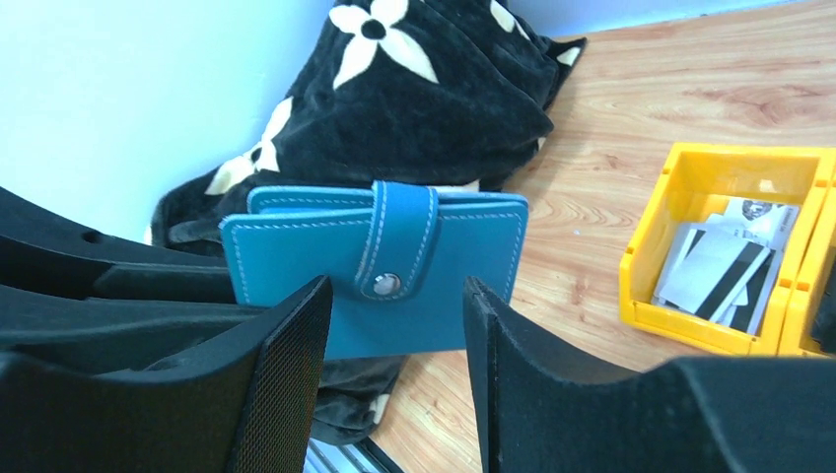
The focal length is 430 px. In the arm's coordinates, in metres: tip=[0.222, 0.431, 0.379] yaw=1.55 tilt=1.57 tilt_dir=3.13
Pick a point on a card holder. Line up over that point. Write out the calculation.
Card holder: at (395, 238)
Spot straight below the gripper: (397, 289)
Gap right in the picture: about 0.012 m
Gap up in the picture: about 0.005 m
Picture right, in the arm's axes = (cos(yaw), sin(yaw)) = (cos(1.55), sin(1.55)) = (0.021, 1.000)
Picture up, in the arm's axes = (-sin(yaw), cos(yaw)) = (-1.000, 0.021)
Move = gap right * picture right + gap up * picture up = 0.012 * (0.021, 1.000) + 0.005 * (-1.000, 0.021) = (-0.005, 0.012) m
Target = tip + move = (0.222, 0.431) + (-0.005, 0.012) = (0.217, 0.443) m
Distance to move = sqrt((-0.005)^2 + 0.012^2) = 0.013 m
Lined up already (within 0.02 m)? 0.013 < 0.02, so yes
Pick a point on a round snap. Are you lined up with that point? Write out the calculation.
Round snap: at (387, 281)
Spot straight below the gripper: (397, 289)
Gap right in the picture: about 0.000 m
Gap up in the picture: about 0.000 m
Picture right, in the arm's axes = (cos(yaw), sin(yaw)) = (cos(1.55), sin(1.55)) = (0.021, 1.000)
Picture up, in the arm's axes = (-sin(yaw), cos(yaw)) = (-1.000, 0.021)
Move = gap right * picture right + gap up * picture up = 0.000 * (0.021, 1.000) + 0.000 * (-1.000, 0.021) = (0.000, 0.000) m
Target = tip + move = (0.222, 0.431) + (0.000, 0.000) = (0.222, 0.431) m
Distance to move = sqrt(0.000^2 + 0.000^2) = 0.000 m
Lined up (within 0.02 m)? 0.000 < 0.02, so yes
